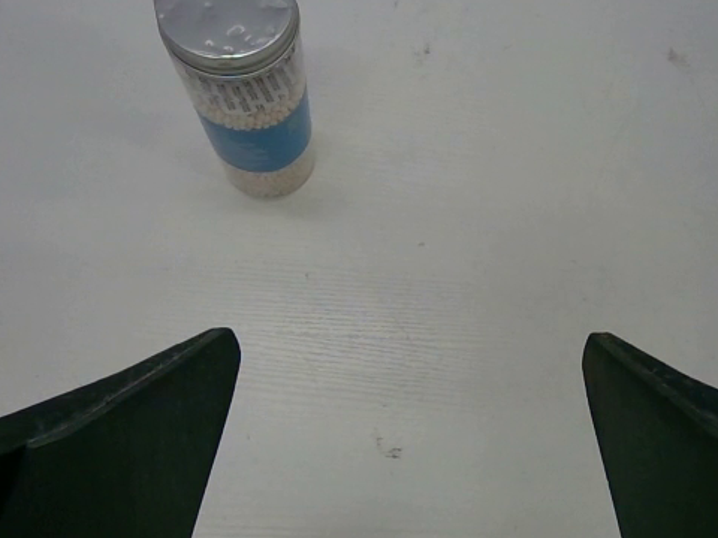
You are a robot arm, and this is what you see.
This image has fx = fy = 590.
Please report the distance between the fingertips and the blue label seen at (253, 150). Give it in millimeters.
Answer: roughly 197 millimeters
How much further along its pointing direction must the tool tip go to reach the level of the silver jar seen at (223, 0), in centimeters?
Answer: roughly 15.4 centimeters
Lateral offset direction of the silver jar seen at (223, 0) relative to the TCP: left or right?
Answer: left
